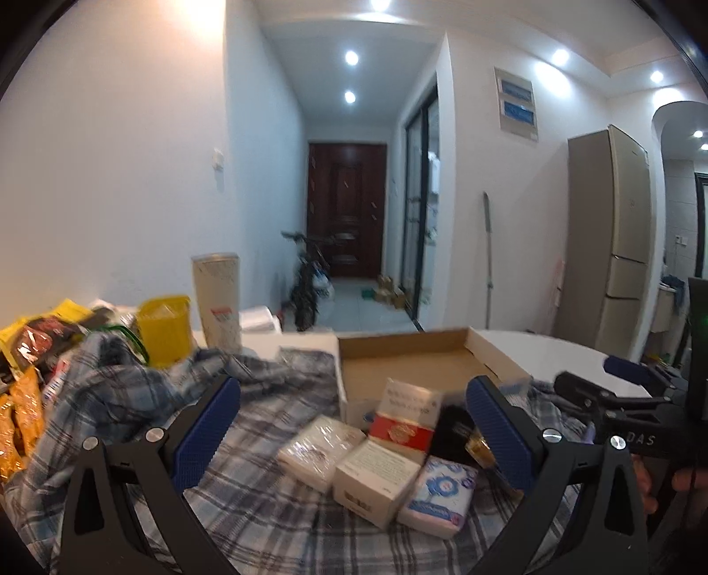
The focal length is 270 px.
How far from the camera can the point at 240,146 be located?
1.343 m

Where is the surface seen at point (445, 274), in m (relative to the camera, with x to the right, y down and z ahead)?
(0.561, -0.146, 1.599)

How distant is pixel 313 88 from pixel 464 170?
2125mm

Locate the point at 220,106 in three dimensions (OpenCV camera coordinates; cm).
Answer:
(-66.3, -95.6, 98.2)

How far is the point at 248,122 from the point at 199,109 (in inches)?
25.49

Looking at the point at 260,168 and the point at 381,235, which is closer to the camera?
the point at 260,168

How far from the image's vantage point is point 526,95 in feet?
3.872

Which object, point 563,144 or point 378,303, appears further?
point 378,303

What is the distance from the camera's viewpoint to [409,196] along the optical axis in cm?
287.6

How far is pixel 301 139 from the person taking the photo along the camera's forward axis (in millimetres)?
3099

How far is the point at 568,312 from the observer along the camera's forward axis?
1.457 m

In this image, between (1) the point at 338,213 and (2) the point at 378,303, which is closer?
(2) the point at 378,303

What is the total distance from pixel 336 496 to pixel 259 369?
0.759 feet

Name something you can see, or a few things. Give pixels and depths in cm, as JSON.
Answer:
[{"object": "wrapped white packet", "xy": [321, 447], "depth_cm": 22.3}, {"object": "tissue pack", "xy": [438, 496], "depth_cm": 16.8}, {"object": "red-white pack", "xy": [405, 418], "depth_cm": 22.5}, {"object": "empty cardboard box", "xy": [412, 361], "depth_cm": 42.6}, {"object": "white box", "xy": [376, 478], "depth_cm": 16.6}]

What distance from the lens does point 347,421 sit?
0.265 metres

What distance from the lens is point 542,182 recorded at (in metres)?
1.368

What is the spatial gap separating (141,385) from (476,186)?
1688mm

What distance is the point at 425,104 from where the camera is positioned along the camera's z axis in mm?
2021
